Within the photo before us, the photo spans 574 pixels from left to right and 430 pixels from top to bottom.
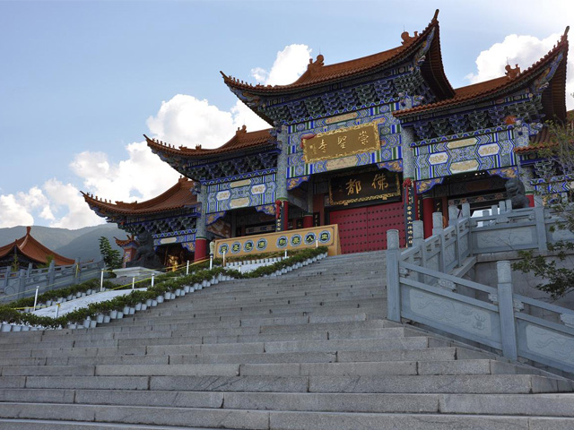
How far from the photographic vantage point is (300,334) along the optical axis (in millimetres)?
7547

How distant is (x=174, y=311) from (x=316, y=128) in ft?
39.8

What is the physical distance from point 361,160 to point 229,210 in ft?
20.4

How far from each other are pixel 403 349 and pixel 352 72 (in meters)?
15.6

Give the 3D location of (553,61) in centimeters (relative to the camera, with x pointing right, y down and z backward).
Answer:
(786, -453, -1664)

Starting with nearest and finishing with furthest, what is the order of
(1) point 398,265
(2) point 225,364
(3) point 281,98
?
(2) point 225,364
(1) point 398,265
(3) point 281,98

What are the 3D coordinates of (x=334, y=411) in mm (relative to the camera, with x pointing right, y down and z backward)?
(439, 1836, -5266)

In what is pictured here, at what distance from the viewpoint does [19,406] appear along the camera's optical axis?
6.39 metres

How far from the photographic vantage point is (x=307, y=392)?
18.9 feet

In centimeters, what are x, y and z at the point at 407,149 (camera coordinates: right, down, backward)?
(420, -230, -1967)

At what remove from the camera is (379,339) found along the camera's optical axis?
6.86 m

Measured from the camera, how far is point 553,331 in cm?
705

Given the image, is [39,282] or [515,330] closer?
[515,330]

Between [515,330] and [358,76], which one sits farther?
[358,76]

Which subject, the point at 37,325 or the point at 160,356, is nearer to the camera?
the point at 160,356

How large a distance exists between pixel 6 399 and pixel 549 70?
16317mm

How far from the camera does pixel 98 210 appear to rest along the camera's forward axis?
2564 centimetres

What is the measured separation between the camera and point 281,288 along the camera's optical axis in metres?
12.6

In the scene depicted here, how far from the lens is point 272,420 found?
5113mm

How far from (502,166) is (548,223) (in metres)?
6.65

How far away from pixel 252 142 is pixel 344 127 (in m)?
3.75

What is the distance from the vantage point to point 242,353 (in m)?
7.24

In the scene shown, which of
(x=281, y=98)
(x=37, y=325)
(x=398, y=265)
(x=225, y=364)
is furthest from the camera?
(x=281, y=98)
